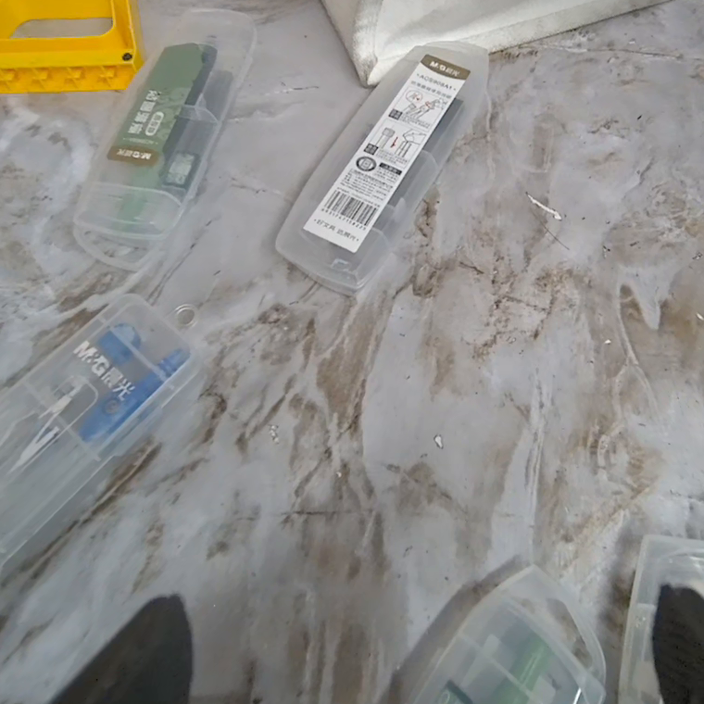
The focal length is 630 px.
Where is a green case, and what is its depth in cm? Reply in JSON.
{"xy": [167, 136], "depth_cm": 26.9}
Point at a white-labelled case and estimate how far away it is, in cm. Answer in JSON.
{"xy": [382, 164], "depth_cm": 26.2}
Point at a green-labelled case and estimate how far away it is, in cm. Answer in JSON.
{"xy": [497, 695], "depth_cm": 17.6}
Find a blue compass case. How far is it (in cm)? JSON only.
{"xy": [2, 482], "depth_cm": 20.3}
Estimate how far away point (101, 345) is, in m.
0.223
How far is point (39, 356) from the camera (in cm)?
23.5
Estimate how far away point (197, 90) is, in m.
0.285
